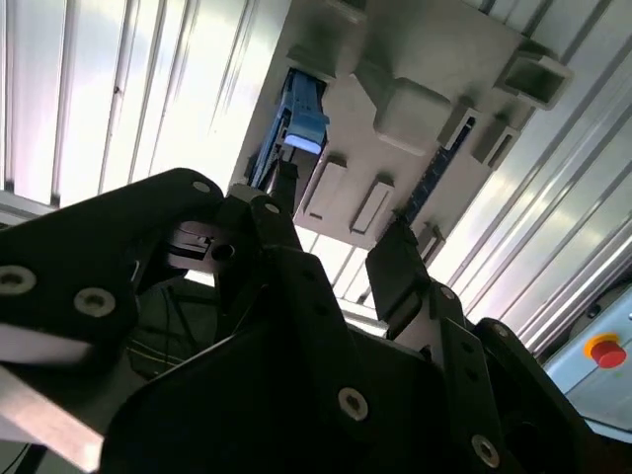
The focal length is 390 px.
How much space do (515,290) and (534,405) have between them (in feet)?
1.232

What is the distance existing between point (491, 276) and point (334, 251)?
6.85 inches

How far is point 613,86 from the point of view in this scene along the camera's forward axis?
0.320 metres

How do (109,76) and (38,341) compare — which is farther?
(109,76)

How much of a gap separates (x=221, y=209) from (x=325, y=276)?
0.036 metres

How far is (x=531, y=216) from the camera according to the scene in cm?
38.2

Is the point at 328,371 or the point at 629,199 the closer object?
the point at 328,371

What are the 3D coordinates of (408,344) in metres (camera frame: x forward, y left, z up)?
(0.110, -0.026, -0.031)

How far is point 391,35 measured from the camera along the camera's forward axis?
29.0cm

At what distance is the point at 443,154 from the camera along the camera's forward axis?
324 millimetres

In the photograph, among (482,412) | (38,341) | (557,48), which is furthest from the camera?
(557,48)

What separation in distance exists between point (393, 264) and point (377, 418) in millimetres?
81

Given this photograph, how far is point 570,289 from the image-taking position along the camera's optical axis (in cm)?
43.1

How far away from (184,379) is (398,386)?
0.043 meters

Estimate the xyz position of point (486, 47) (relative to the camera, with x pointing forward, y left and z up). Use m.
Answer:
(0.294, -0.131, 0.142)

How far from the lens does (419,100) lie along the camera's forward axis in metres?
0.179

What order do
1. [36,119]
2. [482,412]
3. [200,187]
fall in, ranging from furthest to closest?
1. [36,119]
2. [200,187]
3. [482,412]

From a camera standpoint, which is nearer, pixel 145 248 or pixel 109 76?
pixel 145 248

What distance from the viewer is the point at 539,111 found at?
329 millimetres

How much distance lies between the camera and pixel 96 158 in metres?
0.344

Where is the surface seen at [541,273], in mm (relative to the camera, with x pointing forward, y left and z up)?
(419, -245, -41)

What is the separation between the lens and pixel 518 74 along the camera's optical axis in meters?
0.293

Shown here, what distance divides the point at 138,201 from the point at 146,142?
28.0 cm
